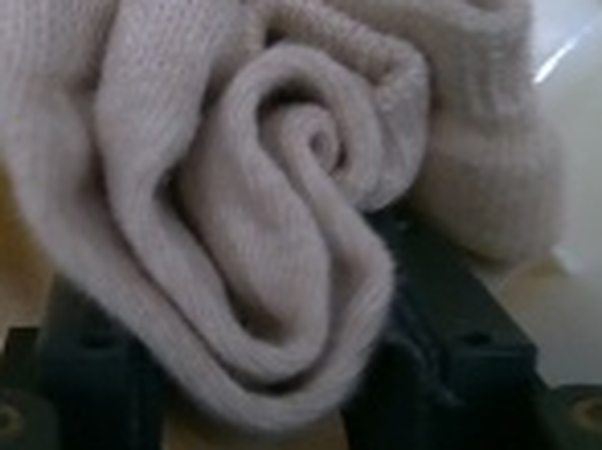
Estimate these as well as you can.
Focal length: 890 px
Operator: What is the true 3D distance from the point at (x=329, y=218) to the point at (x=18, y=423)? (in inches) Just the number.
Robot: 1.3
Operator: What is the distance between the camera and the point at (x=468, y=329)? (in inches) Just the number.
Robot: 3.0
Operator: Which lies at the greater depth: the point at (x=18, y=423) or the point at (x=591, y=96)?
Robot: point at (x=591, y=96)
